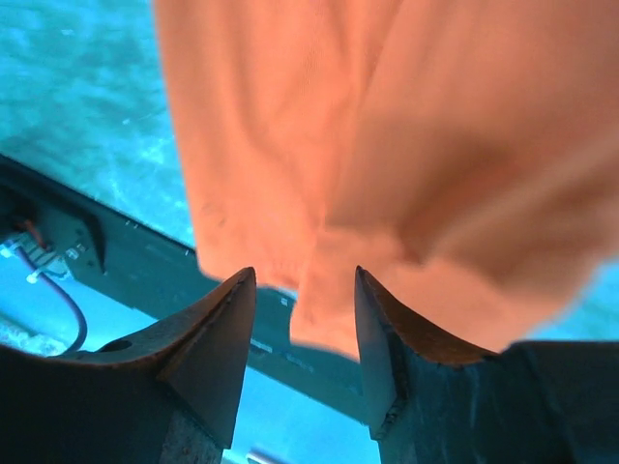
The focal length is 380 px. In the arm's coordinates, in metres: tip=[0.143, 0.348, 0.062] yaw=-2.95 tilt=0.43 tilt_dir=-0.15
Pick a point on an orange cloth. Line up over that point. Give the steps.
Orange cloth: at (424, 142)
Where the gripper would land: (343, 211)
Gap right in the image ≈ 0.031 m
Gap up in the image ≈ 0.043 m
Image right, in the arm's axes = (cos(yaw), sin(yaw)) = (cos(-2.95), sin(-2.95)) = (-0.982, -0.190)
Image up, in the arm's axes = (-sin(yaw), cos(yaw)) = (0.190, -0.982)
Move = gap right × image right + gap up × image up = 0.031 × (-0.982, -0.190) + 0.043 × (0.190, -0.982) = (-0.022, -0.048) m
New position = tip + move = (0.143, 0.348) + (-0.022, -0.048) = (0.121, 0.300) m
Distance to move = √((-0.022)² + (-0.048)²) = 0.053 m
Lined up before moving (within 0.02 m)? 0.053 ≥ 0.02, so no
